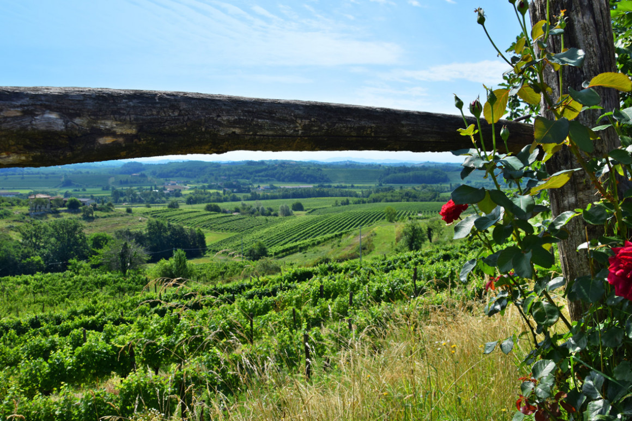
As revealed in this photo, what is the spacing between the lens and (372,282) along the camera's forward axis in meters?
10.1

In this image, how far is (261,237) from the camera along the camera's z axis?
237ft

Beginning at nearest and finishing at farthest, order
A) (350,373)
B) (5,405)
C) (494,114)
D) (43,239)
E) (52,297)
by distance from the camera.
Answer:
(494,114) < (350,373) < (5,405) < (52,297) < (43,239)

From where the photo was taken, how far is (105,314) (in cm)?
1539

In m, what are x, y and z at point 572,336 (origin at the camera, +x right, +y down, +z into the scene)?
(0.66, 0.33, 0.93)

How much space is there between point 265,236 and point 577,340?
2862 inches

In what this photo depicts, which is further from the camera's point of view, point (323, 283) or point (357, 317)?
point (323, 283)

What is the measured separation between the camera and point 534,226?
49.4 inches

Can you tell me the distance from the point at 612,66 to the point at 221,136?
137 cm

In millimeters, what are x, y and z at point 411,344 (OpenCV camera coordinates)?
(513, 721, 1936)

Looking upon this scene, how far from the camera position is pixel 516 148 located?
1770 mm

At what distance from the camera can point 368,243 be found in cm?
5584

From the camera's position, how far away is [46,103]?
0.93 metres

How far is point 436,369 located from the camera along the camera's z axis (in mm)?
1642

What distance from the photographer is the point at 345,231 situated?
6638cm

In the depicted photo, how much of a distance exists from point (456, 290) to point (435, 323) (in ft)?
9.04

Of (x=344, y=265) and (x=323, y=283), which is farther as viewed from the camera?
(x=344, y=265)

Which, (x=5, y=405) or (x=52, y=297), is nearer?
(x=5, y=405)

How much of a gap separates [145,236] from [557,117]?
7434 cm

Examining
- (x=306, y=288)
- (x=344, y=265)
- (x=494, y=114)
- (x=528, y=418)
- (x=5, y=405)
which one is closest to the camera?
(x=494, y=114)

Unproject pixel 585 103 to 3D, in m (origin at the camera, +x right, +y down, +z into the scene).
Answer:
(0.54, -0.21, 0.72)

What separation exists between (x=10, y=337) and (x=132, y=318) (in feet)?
15.0

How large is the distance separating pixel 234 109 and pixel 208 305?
9.57m
